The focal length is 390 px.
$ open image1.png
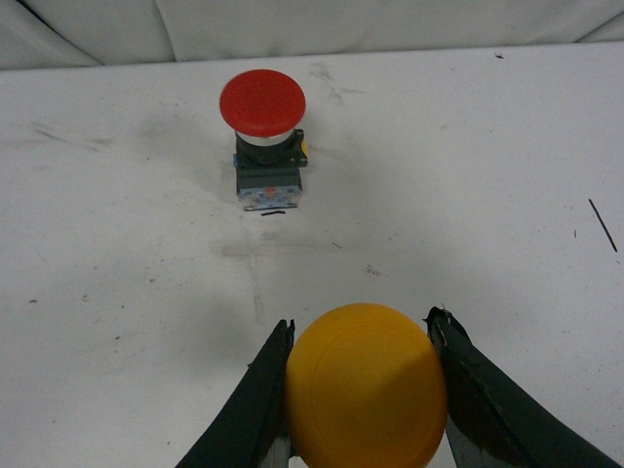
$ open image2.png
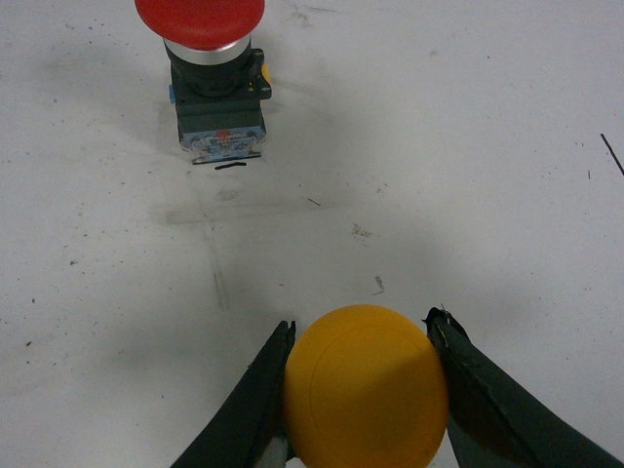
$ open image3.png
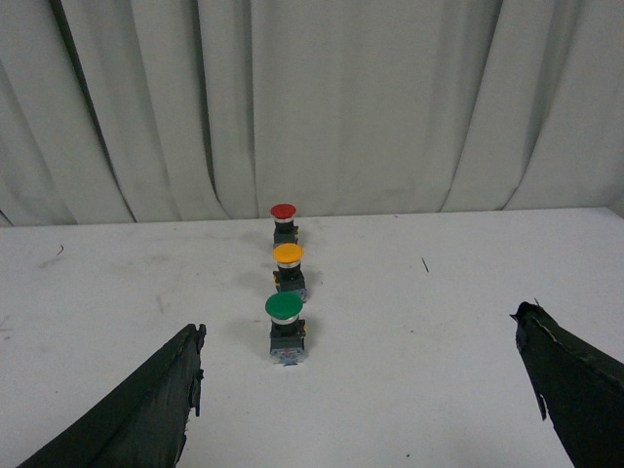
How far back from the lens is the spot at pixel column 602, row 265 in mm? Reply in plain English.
Approximately 566 millimeters.
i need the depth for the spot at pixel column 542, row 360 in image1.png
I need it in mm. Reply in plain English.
207 millimeters.
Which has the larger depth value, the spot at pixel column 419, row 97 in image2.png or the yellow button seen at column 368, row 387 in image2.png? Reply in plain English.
Looks like the spot at pixel column 419, row 97 in image2.png.
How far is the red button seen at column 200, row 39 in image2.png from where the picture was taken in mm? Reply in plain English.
Depth: 115 millimeters.
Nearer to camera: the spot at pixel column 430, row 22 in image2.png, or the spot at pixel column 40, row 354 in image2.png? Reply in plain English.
Pretty sure it's the spot at pixel column 40, row 354 in image2.png.
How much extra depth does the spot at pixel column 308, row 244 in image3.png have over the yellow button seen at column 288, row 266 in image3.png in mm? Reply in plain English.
About 161 millimeters.
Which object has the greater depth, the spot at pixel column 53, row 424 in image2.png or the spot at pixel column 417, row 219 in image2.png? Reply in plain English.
The more distant is the spot at pixel column 417, row 219 in image2.png.
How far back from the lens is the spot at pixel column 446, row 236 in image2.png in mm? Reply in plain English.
About 183 millimeters from the camera.
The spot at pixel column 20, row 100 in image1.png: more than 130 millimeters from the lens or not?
yes
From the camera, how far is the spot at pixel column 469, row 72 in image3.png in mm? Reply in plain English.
The spot at pixel column 469, row 72 in image3.png sits about 569 millimeters away.
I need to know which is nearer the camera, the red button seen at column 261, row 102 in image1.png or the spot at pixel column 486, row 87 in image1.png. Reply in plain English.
That would be the red button seen at column 261, row 102 in image1.png.
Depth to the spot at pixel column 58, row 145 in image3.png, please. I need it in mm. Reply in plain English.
Around 608 millimeters.
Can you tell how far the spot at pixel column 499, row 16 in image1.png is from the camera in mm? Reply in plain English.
The spot at pixel column 499, row 16 in image1.png sits about 275 millimeters away.
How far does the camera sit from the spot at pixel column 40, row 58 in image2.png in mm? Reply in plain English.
It's 186 millimeters away.
